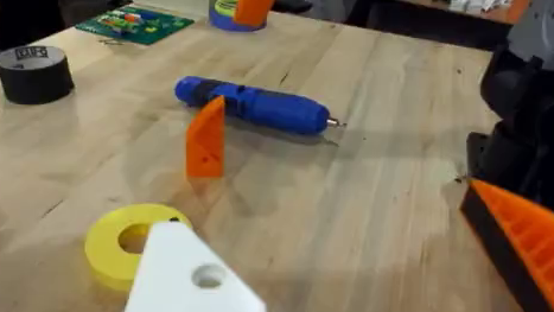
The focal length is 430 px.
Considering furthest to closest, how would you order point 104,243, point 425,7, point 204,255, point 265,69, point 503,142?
point 425,7 → point 265,69 → point 503,142 → point 104,243 → point 204,255

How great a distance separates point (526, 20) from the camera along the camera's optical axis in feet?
1.305

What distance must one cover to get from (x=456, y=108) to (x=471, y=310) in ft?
1.269

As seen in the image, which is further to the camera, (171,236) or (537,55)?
(537,55)

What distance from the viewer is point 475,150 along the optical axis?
1.780ft

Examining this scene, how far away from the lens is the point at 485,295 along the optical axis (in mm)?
368

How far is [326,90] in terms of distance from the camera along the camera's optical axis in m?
0.676

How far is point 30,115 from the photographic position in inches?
21.03

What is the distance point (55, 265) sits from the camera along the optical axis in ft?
1.134

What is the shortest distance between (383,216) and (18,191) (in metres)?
0.364

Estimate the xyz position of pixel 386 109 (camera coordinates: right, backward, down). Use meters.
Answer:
(0.159, -0.640, -0.067)

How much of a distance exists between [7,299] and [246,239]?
19.3 cm

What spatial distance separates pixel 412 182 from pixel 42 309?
1.261ft

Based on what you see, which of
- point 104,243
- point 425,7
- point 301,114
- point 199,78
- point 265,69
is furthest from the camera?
point 425,7

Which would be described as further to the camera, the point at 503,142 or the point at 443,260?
the point at 503,142

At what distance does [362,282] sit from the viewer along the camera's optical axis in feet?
1.196

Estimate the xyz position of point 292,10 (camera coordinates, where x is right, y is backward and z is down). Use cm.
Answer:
(4.8, -137.9, -45.9)

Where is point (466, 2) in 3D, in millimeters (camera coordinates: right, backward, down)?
(680, -1592, -548)

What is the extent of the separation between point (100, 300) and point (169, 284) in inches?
9.23

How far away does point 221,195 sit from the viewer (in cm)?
44.1

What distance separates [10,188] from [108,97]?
0.208 metres

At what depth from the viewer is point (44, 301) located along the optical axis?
316 millimetres

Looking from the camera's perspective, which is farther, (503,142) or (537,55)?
(503,142)
